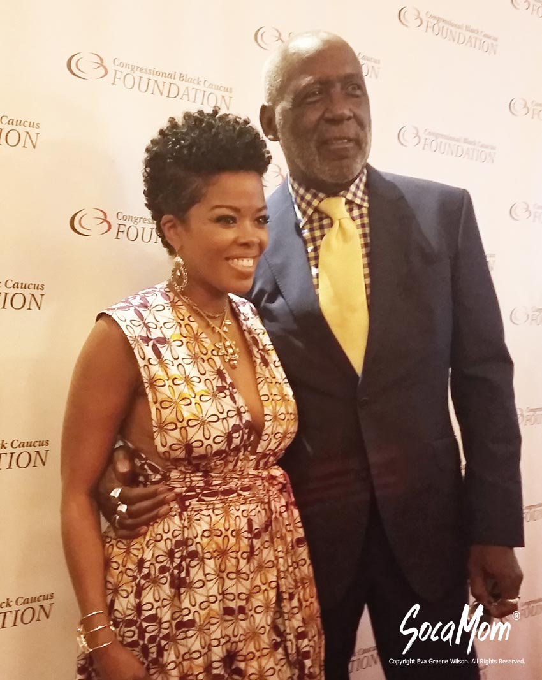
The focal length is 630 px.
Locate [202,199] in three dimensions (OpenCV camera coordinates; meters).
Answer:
(-0.13, -0.26, 1.19)

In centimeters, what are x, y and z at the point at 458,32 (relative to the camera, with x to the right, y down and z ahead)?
(62, -102, 209)

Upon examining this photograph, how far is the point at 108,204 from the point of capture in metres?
1.58

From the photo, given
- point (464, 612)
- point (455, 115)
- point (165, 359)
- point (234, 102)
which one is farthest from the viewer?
point (455, 115)

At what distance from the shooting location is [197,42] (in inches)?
65.1

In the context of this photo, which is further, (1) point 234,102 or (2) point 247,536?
(1) point 234,102

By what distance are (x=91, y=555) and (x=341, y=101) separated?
1.03m

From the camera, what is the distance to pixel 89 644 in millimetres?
1107

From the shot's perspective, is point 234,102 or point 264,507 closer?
point 264,507

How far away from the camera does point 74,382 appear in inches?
44.9

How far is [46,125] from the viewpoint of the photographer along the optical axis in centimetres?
150

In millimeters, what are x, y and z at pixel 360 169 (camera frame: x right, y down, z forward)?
(193, -368, 1357)

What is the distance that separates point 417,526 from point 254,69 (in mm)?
1263

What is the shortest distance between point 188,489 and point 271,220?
0.64 meters

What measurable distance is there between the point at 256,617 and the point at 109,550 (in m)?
0.30

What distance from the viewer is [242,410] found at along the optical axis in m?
1.20

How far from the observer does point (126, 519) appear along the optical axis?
115 centimetres

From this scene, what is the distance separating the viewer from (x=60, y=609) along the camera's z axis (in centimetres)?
157

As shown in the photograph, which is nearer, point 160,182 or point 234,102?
point 160,182

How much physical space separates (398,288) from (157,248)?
672 mm

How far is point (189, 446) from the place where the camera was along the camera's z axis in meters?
1.15

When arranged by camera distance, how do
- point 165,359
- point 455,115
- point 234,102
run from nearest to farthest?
1. point 165,359
2. point 234,102
3. point 455,115

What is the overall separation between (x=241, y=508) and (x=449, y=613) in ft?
1.75
